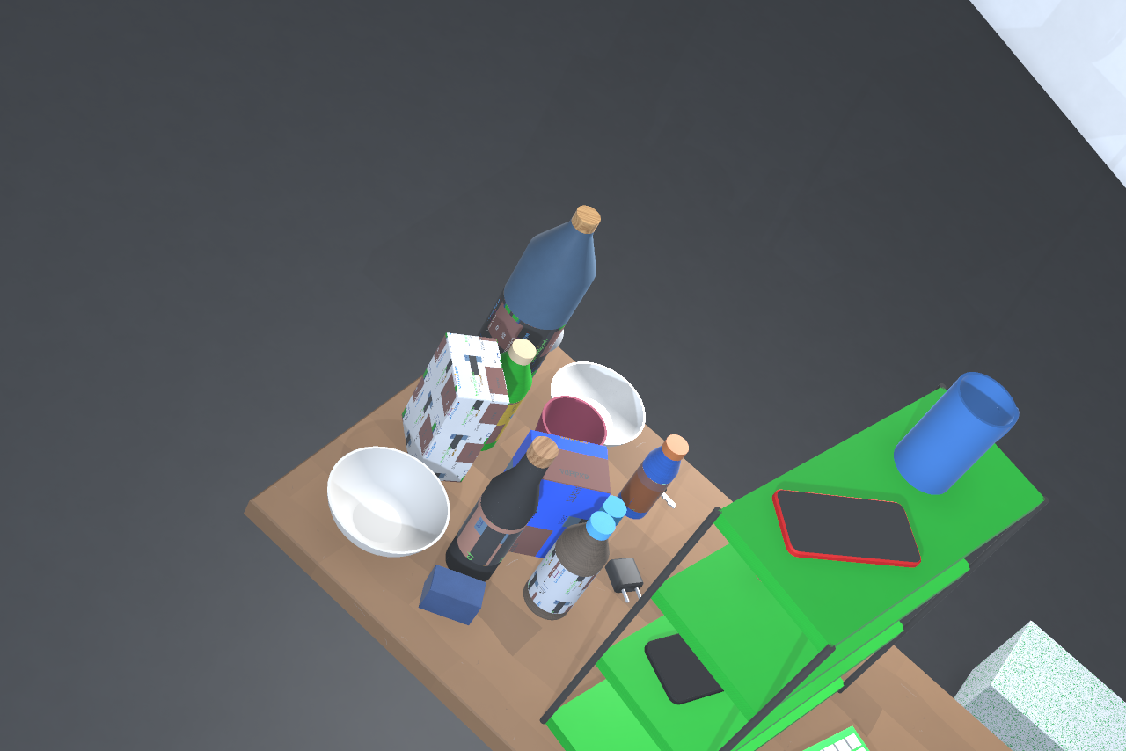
**0.9 meters: is pixel (x=910, y=493) farther than that from the camera? Yes or no?**
yes

**The bowl at pixel (x=387, y=501) to the phone at pixel (x=845, y=528), how far? No need to be exact.**
roughly 0.6 meters

**What depth does the camera see the phone at pixel (x=845, y=528) at? No need to be exact.**
roughly 1.5 meters

**What distance separates the block at pixel (x=452, y=594) from the camera? No need to be exact.**
roughly 1.8 meters

**Is pixel (x=578, y=550) farther from the camera than pixel (x=259, y=236)? Yes or no?**
no

**Tell me the distance from the camera to the bowl at pixel (x=387, y=501). No need to be exact.**
roughly 1.9 meters

**Checking: how far is pixel (x=778, y=449) from my camera right now? No need to be exact.**
roughly 3.3 meters

**How far from the camera would you say the box at pixel (x=456, y=405) is? No need to be exact.**
roughly 1.8 meters

